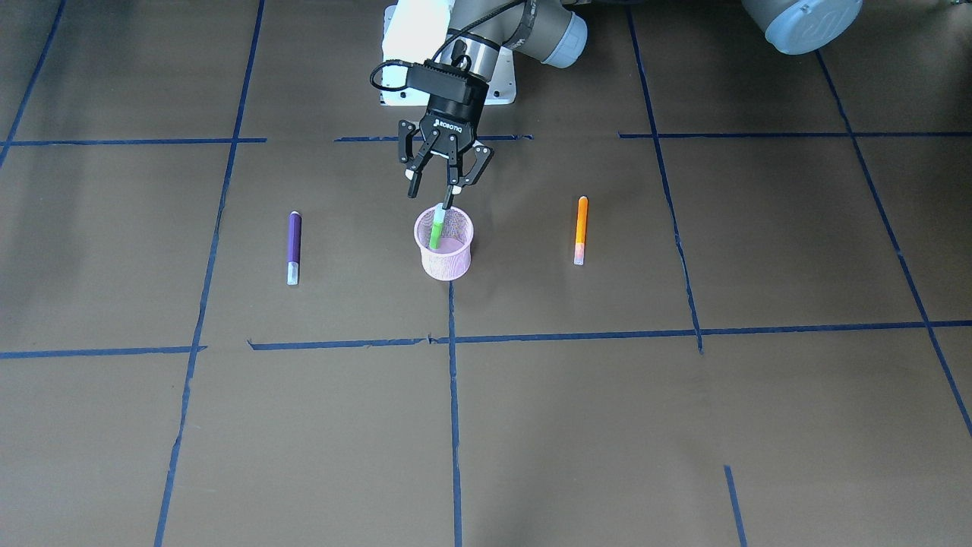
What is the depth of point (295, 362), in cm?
80.8
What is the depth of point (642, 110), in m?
1.046
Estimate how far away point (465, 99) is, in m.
0.696
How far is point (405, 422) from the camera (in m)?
0.778
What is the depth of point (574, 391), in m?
0.810
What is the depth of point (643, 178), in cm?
97.5
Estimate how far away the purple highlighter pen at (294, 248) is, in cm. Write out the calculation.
Opposite edges: (294, 211), (294, 286)
Actual size ≈ 13.3 cm
Size in pixels = 286 − 211 = 75 px
Focal length ≈ 520 px
Distance = focal length × actual size ÷ size in pixels = 520 × 13.3 ÷ 75 = 92.2 cm
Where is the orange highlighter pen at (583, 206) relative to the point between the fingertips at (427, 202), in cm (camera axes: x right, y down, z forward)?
25.8, -1.8, 17.4
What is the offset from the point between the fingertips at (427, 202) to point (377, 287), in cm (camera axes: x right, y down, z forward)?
-9.6, 12.6, 10.5
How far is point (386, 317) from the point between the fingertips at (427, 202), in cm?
20.6
